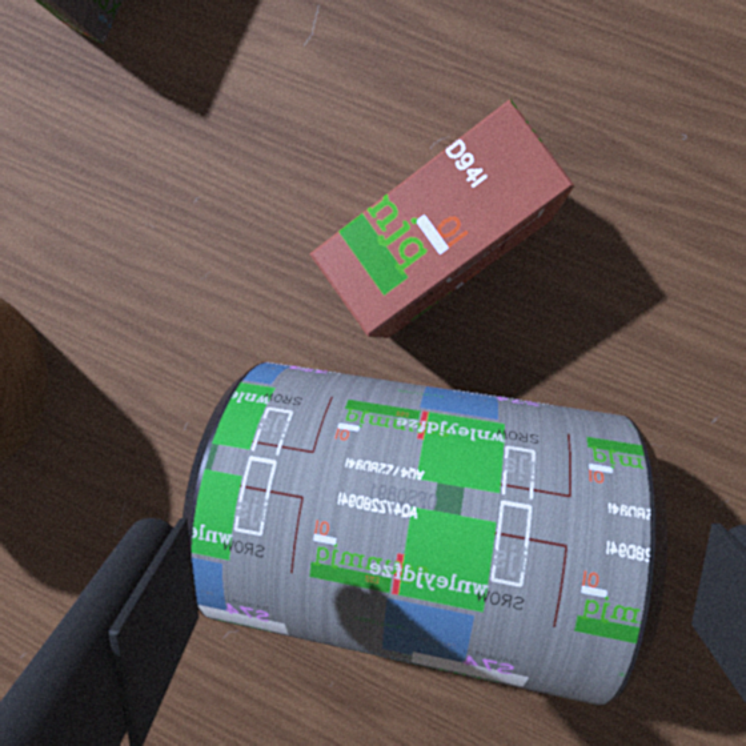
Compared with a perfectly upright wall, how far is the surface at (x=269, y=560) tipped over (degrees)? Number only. 84
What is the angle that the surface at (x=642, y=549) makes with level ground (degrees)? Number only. 20
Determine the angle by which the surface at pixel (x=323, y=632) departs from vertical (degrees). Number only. 50
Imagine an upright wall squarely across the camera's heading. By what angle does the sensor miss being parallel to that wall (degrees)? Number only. 81
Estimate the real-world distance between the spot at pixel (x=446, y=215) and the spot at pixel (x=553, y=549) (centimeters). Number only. 8.6
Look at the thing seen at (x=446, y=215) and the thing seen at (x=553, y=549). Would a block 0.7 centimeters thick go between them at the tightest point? Yes
